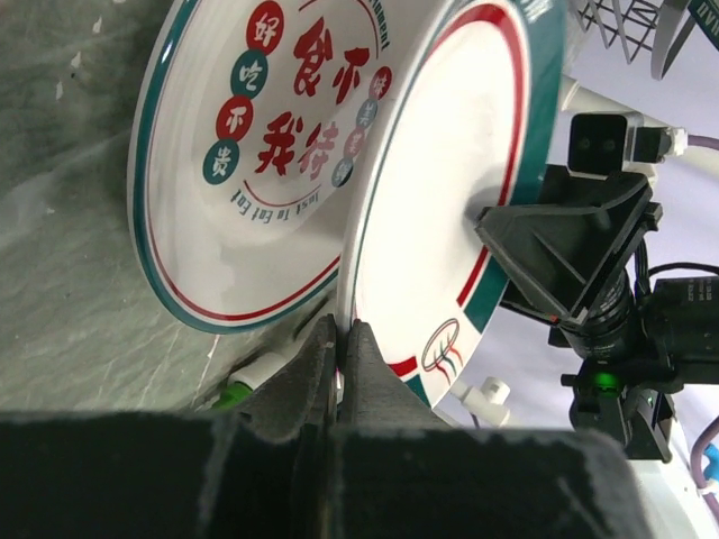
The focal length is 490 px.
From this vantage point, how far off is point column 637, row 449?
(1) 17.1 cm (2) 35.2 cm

2

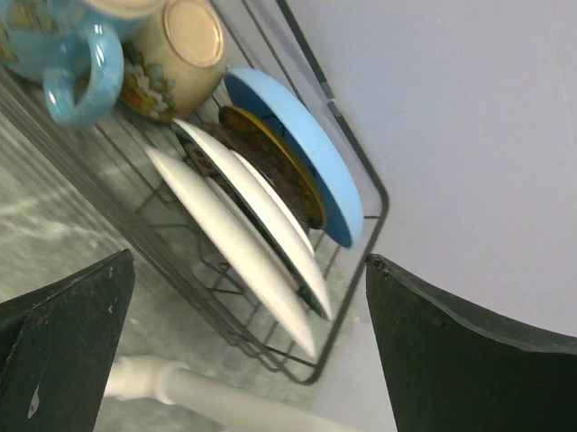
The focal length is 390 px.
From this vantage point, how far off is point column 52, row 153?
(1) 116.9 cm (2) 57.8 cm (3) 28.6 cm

3

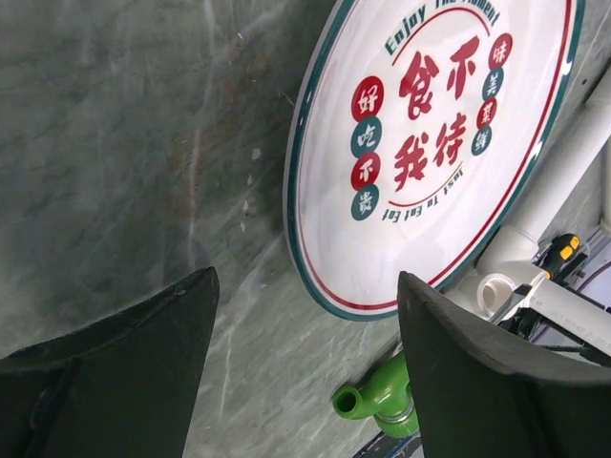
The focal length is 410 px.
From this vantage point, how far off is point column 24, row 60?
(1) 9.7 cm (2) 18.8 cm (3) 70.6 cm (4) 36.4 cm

1

